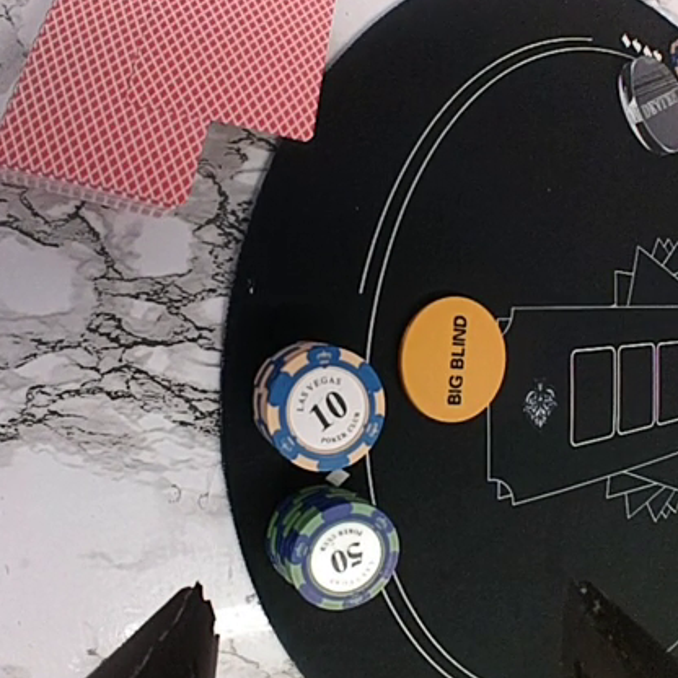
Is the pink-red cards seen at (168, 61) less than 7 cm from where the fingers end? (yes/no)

No

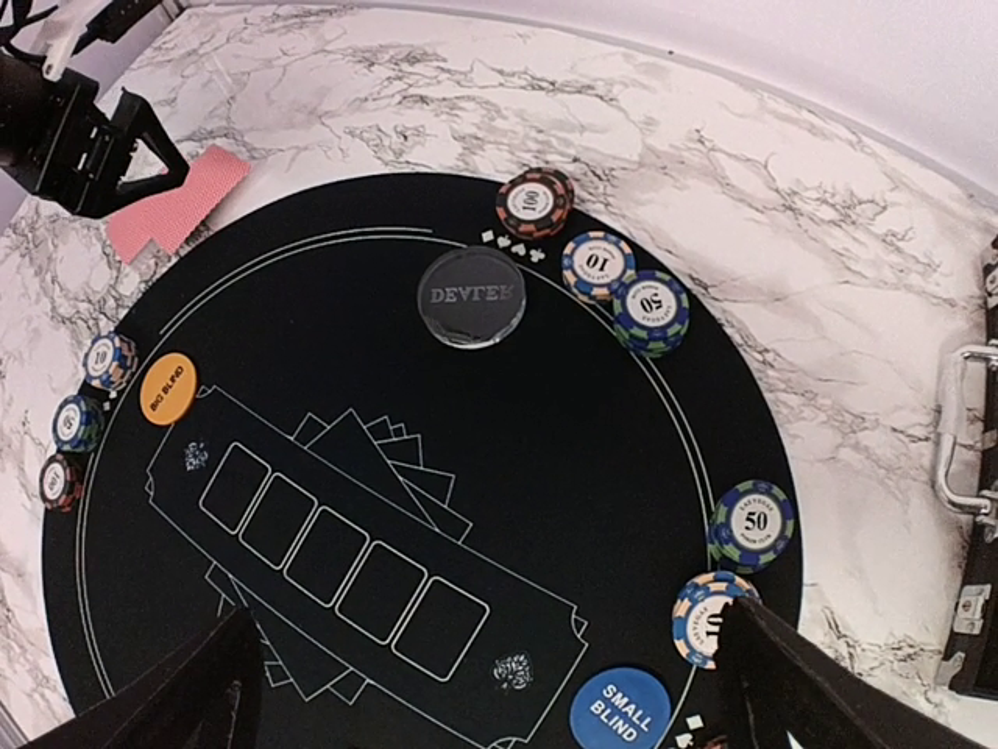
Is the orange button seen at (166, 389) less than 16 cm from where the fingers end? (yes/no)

No

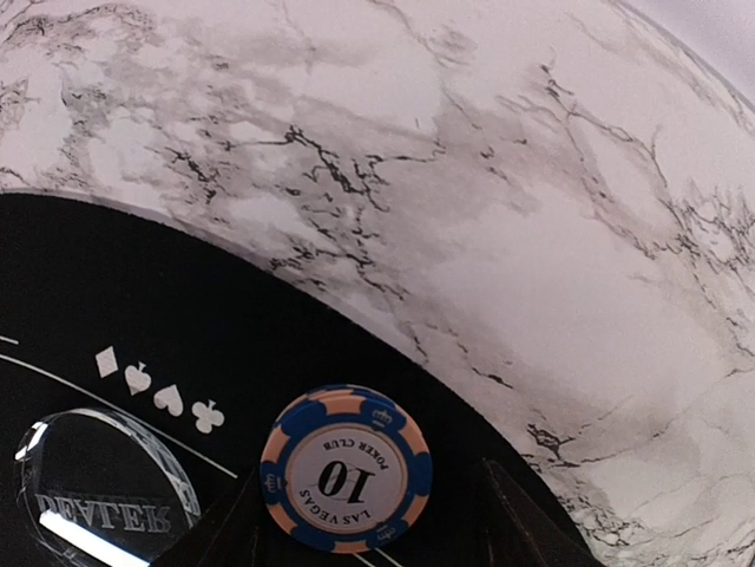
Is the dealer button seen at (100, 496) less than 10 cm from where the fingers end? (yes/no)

Yes

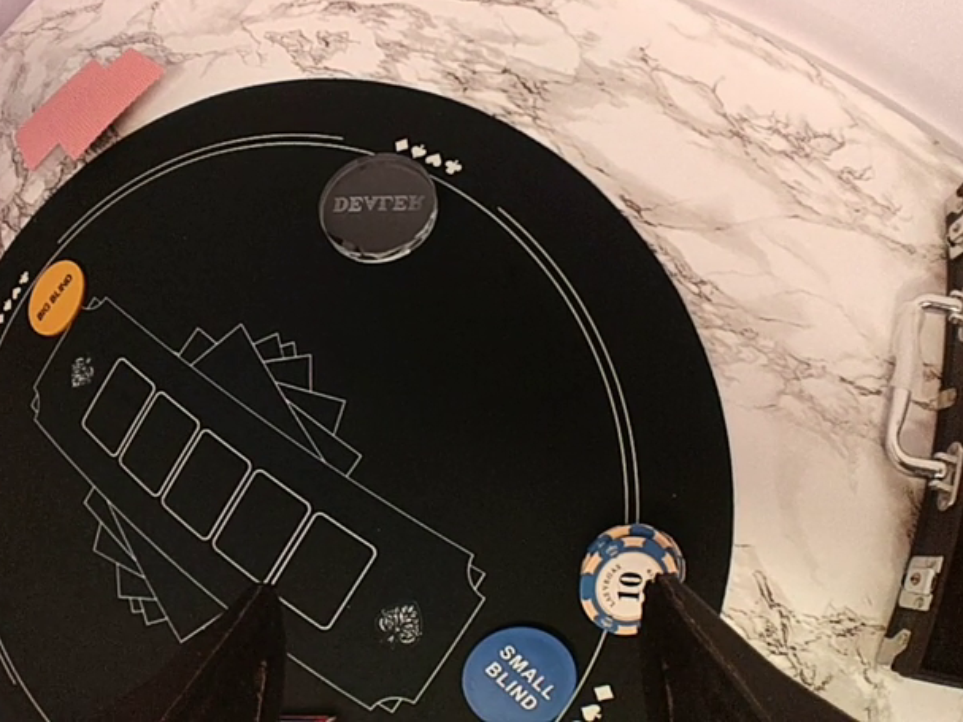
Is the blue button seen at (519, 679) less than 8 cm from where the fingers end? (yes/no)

No

